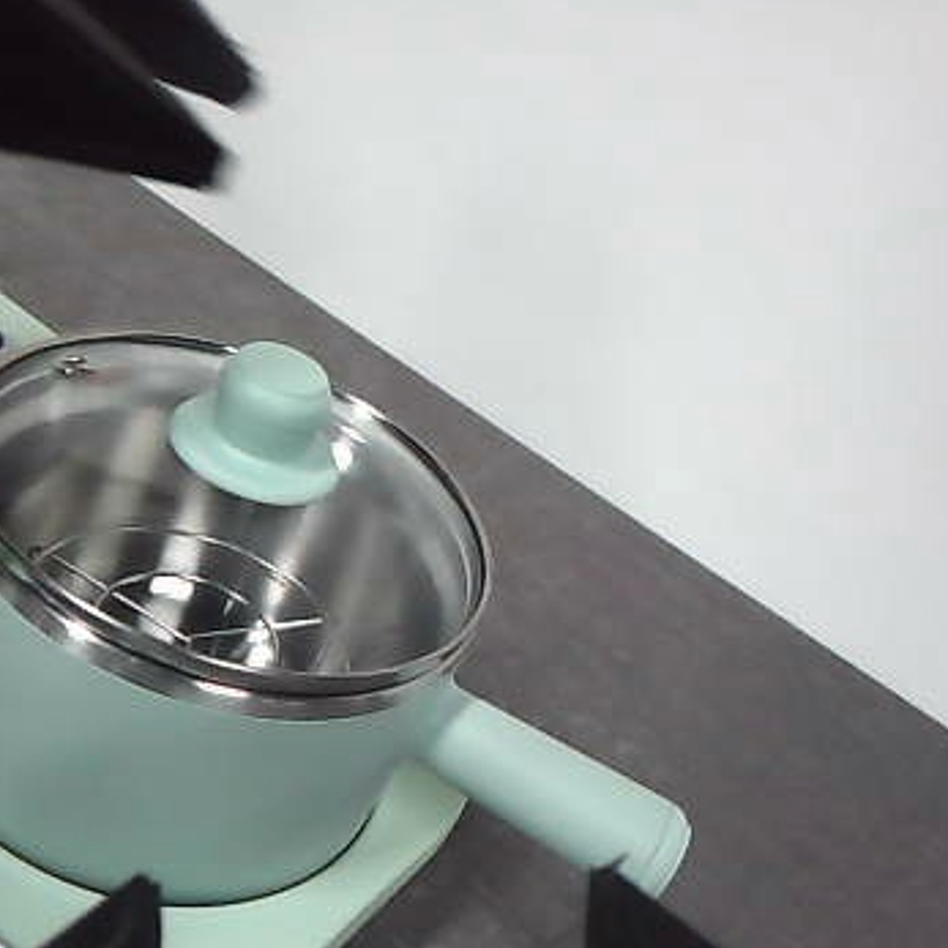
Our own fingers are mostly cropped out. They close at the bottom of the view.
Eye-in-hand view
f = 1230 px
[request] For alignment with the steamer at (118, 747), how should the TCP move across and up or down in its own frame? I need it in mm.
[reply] Left: 64 millimetres; down: 70 millimetres.
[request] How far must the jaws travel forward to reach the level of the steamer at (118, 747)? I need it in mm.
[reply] About 172 millimetres.
